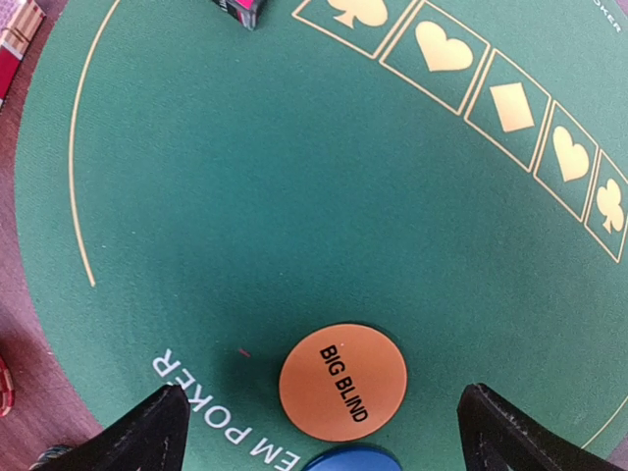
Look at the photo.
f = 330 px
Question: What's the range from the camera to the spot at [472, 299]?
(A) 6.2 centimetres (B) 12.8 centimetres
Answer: B

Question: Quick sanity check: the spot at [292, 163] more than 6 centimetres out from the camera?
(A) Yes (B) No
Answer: A

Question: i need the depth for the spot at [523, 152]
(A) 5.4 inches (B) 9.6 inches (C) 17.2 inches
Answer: A

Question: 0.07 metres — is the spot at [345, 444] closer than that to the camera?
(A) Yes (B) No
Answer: B

